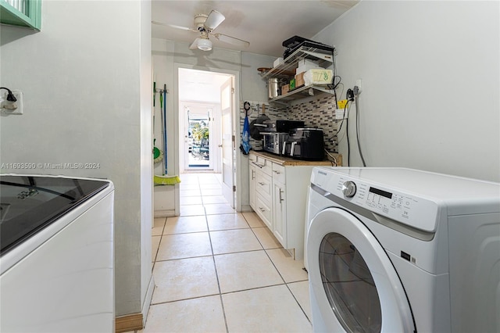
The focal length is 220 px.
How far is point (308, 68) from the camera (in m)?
2.271
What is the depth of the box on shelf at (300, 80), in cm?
231.2
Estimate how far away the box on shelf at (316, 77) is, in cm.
209.5
